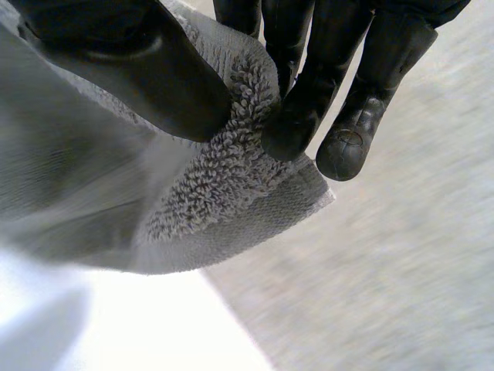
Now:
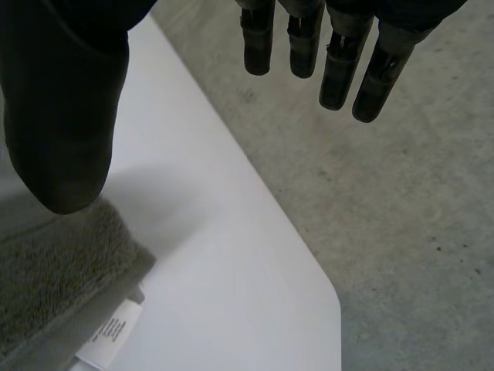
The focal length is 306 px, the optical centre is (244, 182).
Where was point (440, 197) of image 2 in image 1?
[380, 304]
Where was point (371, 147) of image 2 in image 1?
[312, 260]
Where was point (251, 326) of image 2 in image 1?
out of view
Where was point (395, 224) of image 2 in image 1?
[344, 333]
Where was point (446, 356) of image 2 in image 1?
out of view
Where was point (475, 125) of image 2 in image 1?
[396, 238]
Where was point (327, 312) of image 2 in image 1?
out of view
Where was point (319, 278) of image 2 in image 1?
out of view
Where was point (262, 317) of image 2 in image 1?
out of view
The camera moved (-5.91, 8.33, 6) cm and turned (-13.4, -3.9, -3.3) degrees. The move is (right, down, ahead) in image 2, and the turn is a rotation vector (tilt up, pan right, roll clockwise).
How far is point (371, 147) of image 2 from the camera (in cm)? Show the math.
Same point in image 1: (312, 260)
Lens distortion: small
With the camera's turn undone = (312, 260) rotated by (13.4, 3.9, 3.3) degrees = (329, 192)
Shift in y = 192 - 147 = 45 px
Pixels from centre = 192 - 182 = 10 px
Depth = (focal length * move down - pixels from centre * move ahead) / shift = (306 * 8.33 - 10 * 6) / 45 = (2548.98 - 60) / 45 = 2488.98 / 45 = 55.3 cm
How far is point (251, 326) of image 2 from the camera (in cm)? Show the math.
Same point in image 1: out of view, so can't triangulate
Estimated depth: about 33.0 cm
